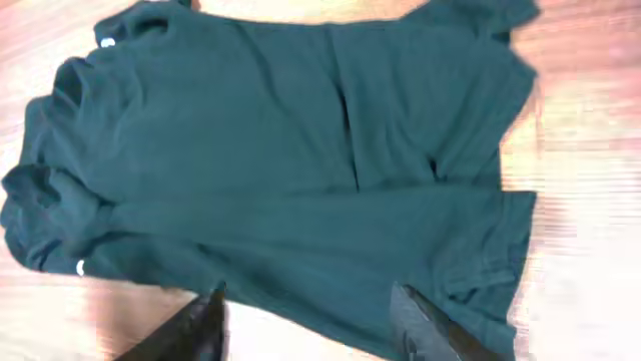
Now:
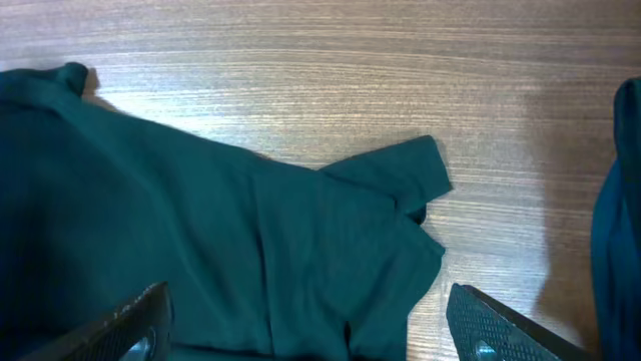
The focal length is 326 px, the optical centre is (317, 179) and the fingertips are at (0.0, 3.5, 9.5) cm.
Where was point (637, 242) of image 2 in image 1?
out of view
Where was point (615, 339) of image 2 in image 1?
out of view
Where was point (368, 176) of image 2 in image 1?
[445, 12]
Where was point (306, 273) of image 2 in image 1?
[388, 113]
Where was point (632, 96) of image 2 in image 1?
out of view
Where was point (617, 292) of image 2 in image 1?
out of view
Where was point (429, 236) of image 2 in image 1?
[516, 56]
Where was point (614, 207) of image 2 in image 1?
out of view
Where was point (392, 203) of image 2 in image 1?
[471, 33]
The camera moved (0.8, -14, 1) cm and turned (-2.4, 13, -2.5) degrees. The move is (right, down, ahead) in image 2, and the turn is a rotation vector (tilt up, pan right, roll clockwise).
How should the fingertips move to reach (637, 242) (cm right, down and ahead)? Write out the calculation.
Same point in image 1: out of view, so can't triangulate
Estimated depth: about 21.1 cm
Right of the camera: about 21.0 cm
Down from the camera: about 4.1 cm
From the fingertips = (right, down, depth) - fingertips = (21.0, 4.1, 21.1) - (0.0, 3.5, 9.5) = (21.0, 0.6, 11.6) cm
Between the fingers? no
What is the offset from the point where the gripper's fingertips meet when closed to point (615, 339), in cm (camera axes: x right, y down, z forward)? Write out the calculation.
Same point in image 1: out of view, so can't triangulate
Estimated depth: about 22.4 cm
Right of the camera: about 20.7 cm
Down from the camera: about 11.1 cm
From the fingertips = (right, down, depth) - fingertips = (20.7, 11.1, 22.4) - (0.0, 3.5, 9.5) = (20.7, 7.6, 12.9) cm
Between the fingers? no
